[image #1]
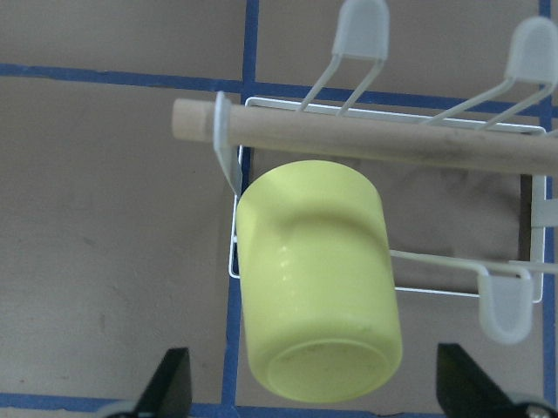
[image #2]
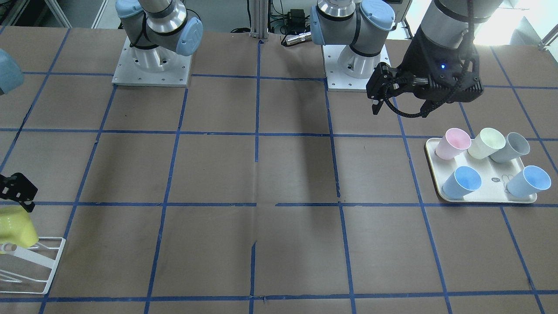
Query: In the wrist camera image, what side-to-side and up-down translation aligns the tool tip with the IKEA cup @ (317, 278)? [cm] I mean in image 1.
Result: 0.2 cm to the right; 3.3 cm up
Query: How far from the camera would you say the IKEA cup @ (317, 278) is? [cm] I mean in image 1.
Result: Approximately 15.0 cm
